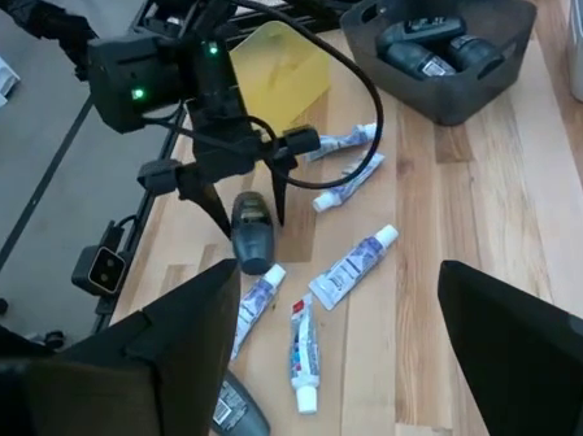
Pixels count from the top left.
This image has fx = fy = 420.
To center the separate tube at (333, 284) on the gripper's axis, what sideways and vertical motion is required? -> 21 millimeters right, then 164 millimeters down.
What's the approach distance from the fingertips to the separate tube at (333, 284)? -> 267 millimeters forward.
